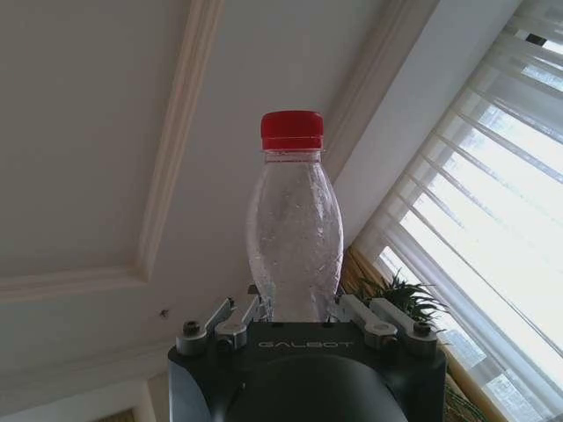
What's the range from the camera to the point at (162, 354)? ~299.9 cm.
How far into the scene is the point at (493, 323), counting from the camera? ~227.4 cm.
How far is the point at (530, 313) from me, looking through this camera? ~209.1 cm.
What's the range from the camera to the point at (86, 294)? ~220.5 cm.
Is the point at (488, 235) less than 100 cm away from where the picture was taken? Nope.
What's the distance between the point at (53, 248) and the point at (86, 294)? ~38.8 cm.
